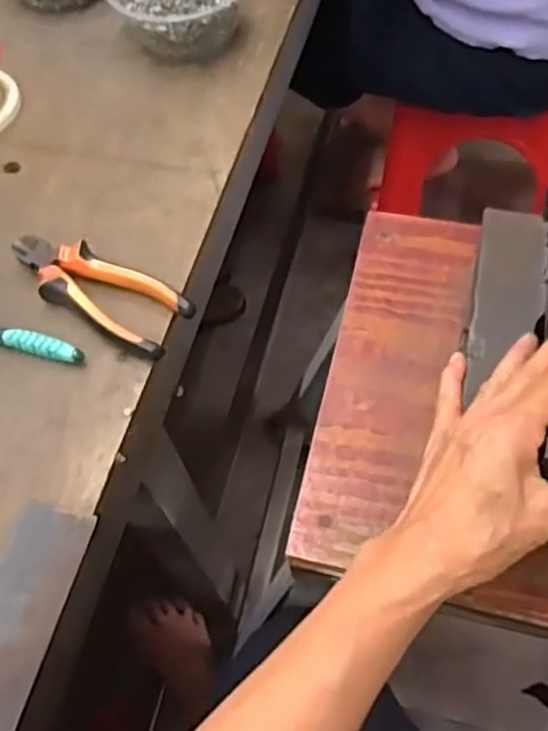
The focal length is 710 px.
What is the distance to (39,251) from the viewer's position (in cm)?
54.7

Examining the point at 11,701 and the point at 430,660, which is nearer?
the point at 11,701

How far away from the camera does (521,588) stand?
0.461m

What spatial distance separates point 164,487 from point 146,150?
0.943ft

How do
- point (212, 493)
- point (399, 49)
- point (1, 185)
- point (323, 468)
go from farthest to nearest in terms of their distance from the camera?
1. point (212, 493)
2. point (399, 49)
3. point (1, 185)
4. point (323, 468)

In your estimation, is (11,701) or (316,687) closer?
(316,687)

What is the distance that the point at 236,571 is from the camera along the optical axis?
1001 mm

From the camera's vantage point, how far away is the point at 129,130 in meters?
0.619

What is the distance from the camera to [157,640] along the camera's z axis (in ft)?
3.083

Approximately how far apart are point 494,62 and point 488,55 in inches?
0.46

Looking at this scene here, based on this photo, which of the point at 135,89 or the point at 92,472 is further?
the point at 135,89

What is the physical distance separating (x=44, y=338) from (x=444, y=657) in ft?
2.601

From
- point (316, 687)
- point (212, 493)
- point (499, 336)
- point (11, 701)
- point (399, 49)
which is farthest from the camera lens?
point (212, 493)

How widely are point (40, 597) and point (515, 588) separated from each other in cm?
29.2

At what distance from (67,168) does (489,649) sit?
861mm

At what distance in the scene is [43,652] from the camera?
0.423 m

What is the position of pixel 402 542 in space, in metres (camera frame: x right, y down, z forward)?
(0.064, 0.087, 0.358)

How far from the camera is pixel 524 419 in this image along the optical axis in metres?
0.360

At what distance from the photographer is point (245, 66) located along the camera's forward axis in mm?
659

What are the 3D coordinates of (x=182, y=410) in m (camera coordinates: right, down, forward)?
(-0.157, 0.075, 1.234)

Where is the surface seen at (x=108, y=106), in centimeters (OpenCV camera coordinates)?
(-15.1, -23.6, 63.8)

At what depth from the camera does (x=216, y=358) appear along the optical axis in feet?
4.217

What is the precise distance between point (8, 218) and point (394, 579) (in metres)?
0.426
